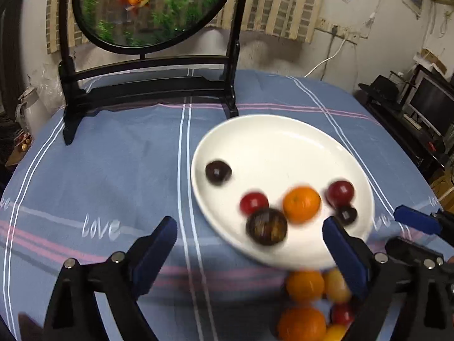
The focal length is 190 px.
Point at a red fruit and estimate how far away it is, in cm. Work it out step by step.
Location: (254, 203)
Edge pixels: (239, 208), (265, 196)
Apparent size = sqrt((265 - 239)^2 + (208 - 196)^2) = 29 px
True size ≈ 3.1 cm
Depth = focal length * true size / apparent size = 190 * 3.1 / 29 = 20.3 cm
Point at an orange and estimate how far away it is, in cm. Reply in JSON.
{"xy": [301, 204], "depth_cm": 20.4}
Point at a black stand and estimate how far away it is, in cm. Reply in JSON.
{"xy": [148, 89], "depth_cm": 31.7}
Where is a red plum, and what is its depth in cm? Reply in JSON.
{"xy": [341, 193], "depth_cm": 22.3}
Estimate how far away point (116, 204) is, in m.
0.191
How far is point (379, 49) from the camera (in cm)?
92.9
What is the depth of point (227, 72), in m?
0.341
